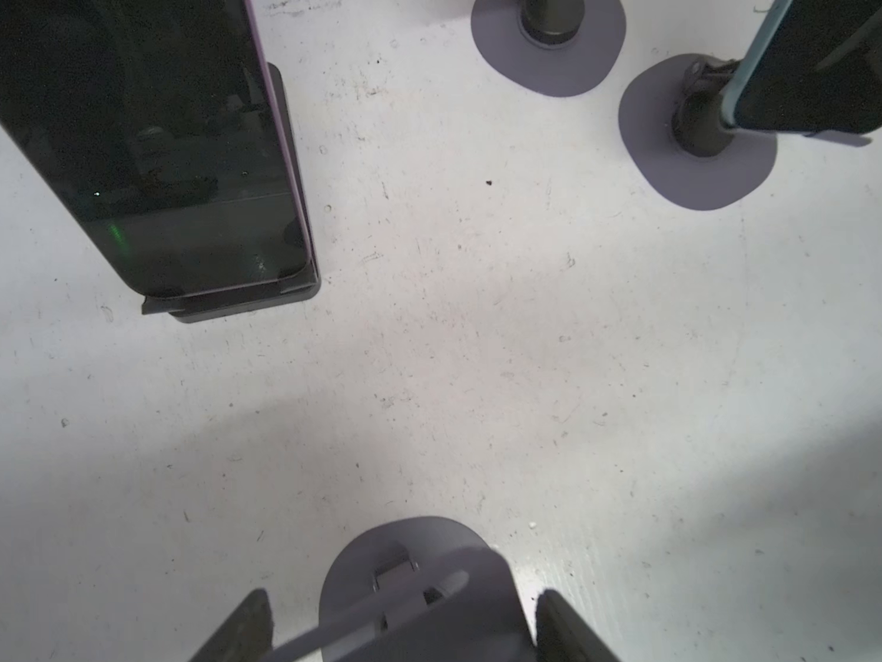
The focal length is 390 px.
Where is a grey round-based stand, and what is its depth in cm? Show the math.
Location: (564, 69)
Edges: (477, 48), (620, 48)
Size in the image = 620 - 477 = 143 px
Actual size ≈ 8.1 cm
Depth = focal length · actual size / size in the image = 390 · 8.1 / 143 = 22.1 cm
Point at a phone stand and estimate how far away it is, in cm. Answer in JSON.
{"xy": [195, 307], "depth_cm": 17.8}
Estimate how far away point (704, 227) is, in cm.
21.1
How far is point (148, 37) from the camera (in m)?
0.099
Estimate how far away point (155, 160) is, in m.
0.122
